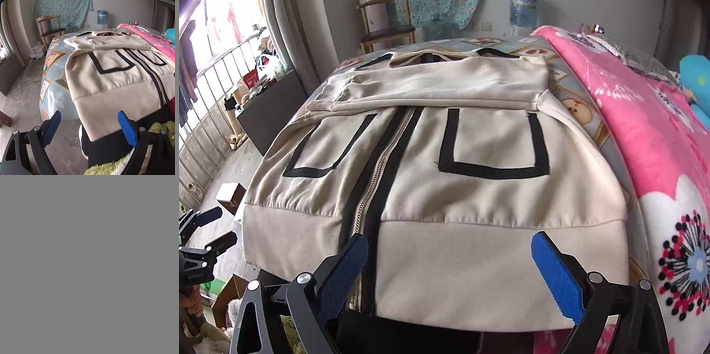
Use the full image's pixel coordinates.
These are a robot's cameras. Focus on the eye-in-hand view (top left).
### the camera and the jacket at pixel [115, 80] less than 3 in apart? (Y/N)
N

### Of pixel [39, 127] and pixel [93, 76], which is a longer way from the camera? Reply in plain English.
Between pixel [39, 127] and pixel [93, 76], the one lying at greater depth is pixel [93, 76].

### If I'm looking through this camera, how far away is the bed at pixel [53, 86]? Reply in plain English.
The range from the camera to the bed at pixel [53, 86] is 8.2 in.

